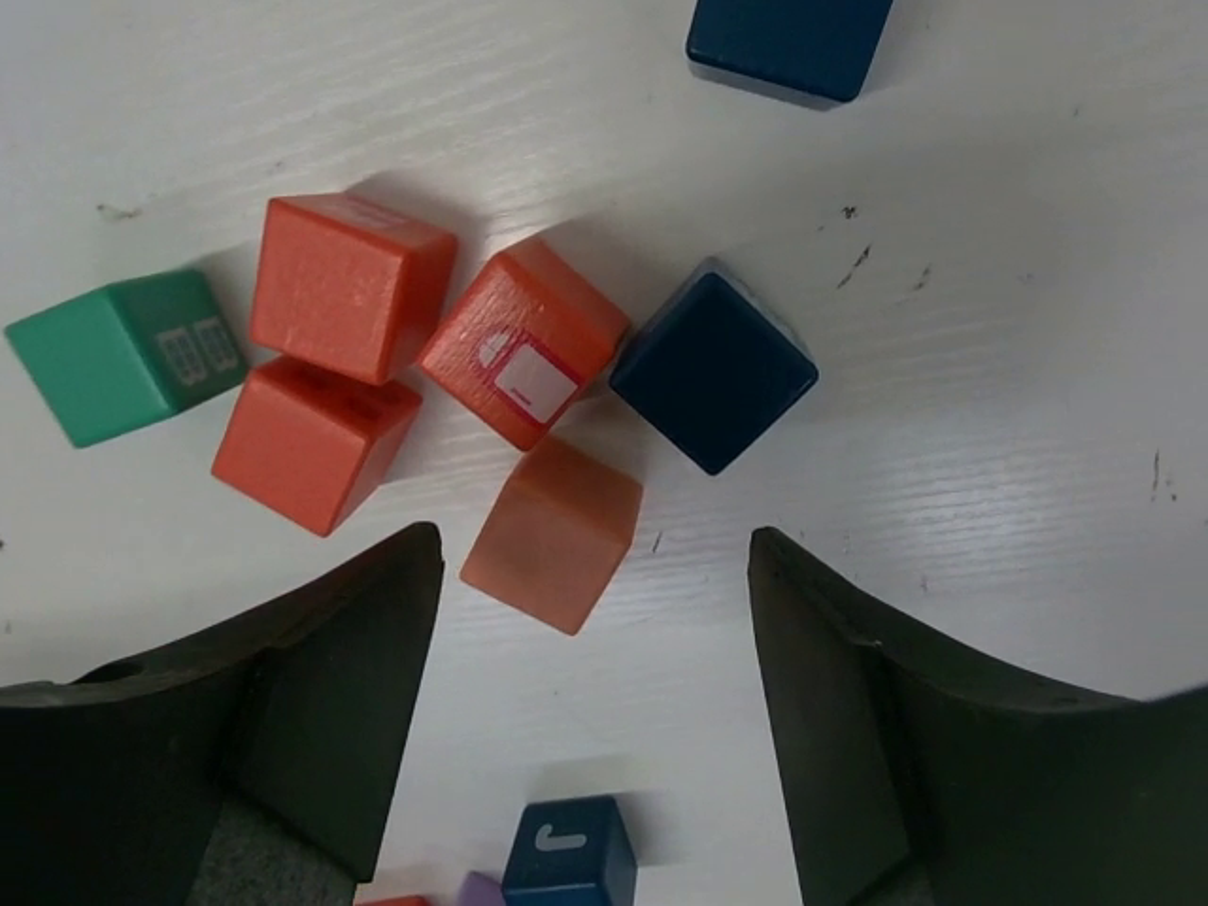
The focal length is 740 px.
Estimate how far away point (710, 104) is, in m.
0.151
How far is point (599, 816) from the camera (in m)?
0.215
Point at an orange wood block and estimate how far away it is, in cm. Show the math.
Location: (531, 335)
Endpoints: (466, 292), (582, 388)
Size in pixels = sqrt((582 - 466)^2 + (388 - 292)^2) = 151 px
Actual size ≈ 2.8 cm
Distance = focal length * actual size / size in pixels = 740 * 2.8 / 151 = 13.7 cm
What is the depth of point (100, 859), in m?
0.058
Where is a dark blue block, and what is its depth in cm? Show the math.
Location: (710, 372)
Endpoints: (655, 316), (769, 426)
Size in pixels = sqrt((769 - 655)^2 + (426 - 316)^2) = 158 px
Actual size ≈ 3.0 cm
Distance = focal length * actual size / size in pixels = 740 * 3.0 / 158 = 14.1 cm
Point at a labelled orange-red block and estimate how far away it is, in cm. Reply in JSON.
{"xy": [353, 272], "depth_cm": 14.1}
